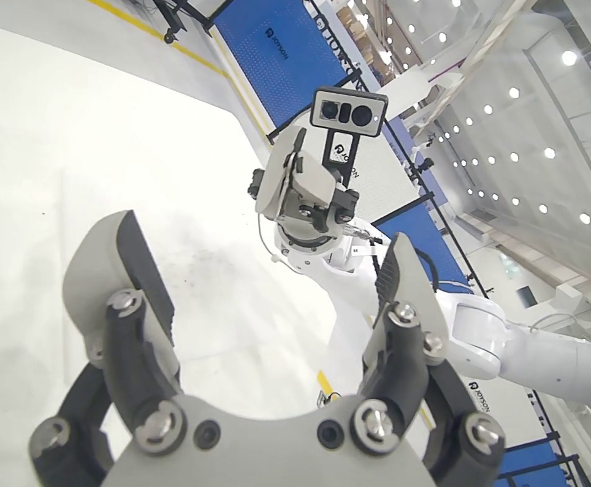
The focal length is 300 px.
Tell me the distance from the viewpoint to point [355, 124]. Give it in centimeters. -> 26.7 centimeters
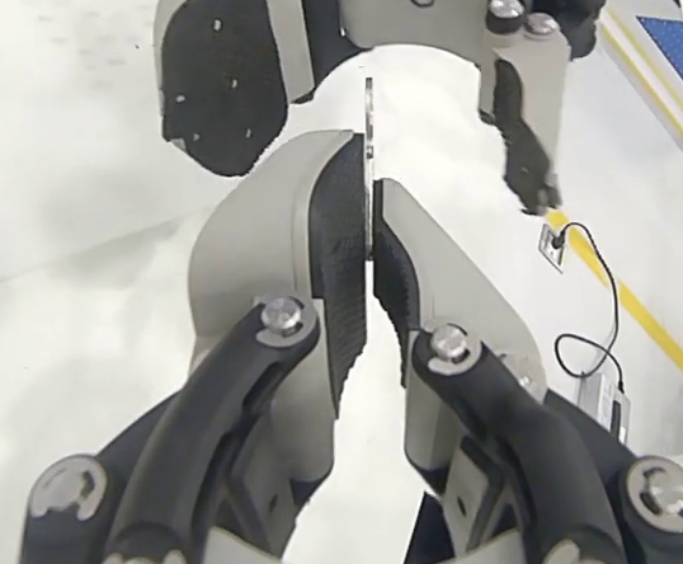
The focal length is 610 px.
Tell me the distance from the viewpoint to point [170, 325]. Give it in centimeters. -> 27.5 centimeters
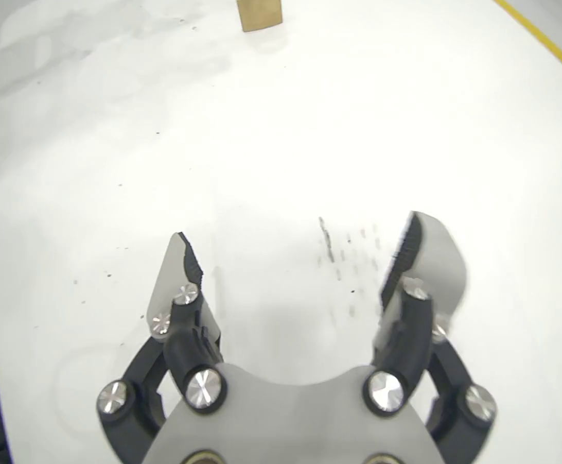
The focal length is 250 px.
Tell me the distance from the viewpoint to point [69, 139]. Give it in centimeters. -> 23.3 centimeters
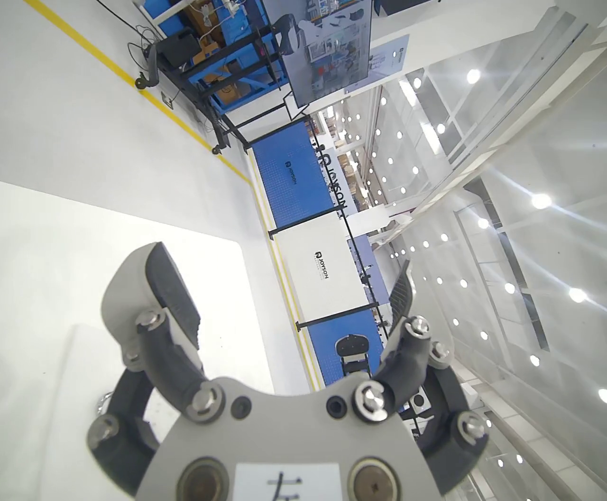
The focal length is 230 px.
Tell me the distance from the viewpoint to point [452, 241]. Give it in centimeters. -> 622.6 centimeters
